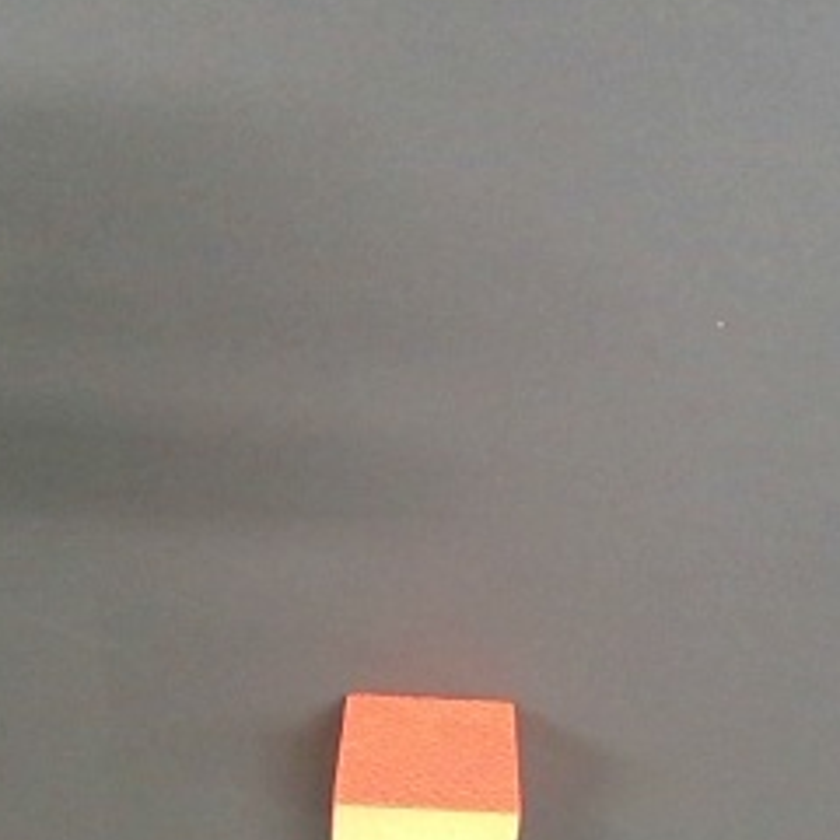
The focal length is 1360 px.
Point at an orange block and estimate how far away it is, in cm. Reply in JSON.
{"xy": [425, 810], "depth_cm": 43.5}
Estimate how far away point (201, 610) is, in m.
0.47
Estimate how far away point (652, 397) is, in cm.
42.8
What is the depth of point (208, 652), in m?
0.48
